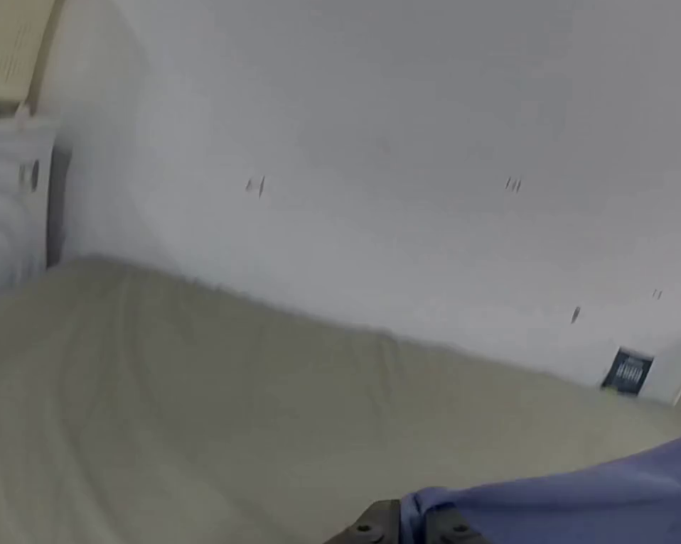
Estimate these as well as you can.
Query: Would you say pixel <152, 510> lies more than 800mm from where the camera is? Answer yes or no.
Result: no
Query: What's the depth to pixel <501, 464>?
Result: 603mm
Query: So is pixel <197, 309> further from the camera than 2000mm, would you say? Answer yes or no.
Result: no
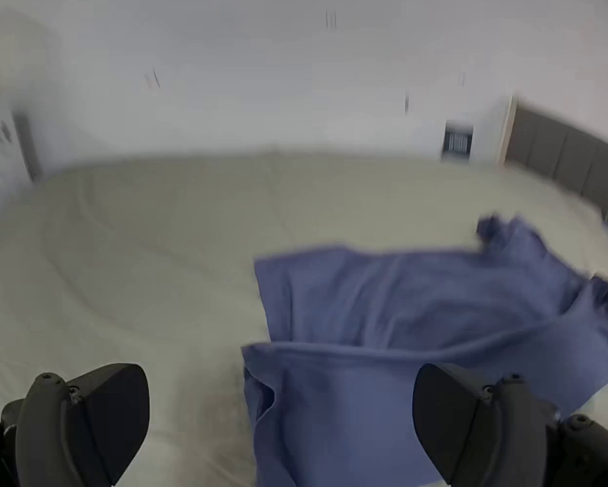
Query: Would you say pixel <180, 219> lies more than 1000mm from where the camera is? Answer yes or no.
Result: no
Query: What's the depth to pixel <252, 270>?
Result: 430mm
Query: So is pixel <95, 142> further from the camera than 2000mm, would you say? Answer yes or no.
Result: no
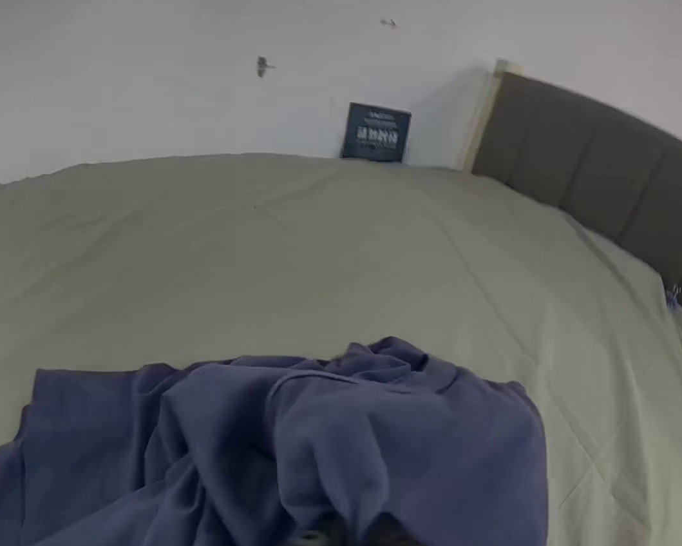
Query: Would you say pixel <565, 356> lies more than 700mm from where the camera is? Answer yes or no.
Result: no
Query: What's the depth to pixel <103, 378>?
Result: 182mm
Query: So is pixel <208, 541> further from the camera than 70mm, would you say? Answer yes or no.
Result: yes
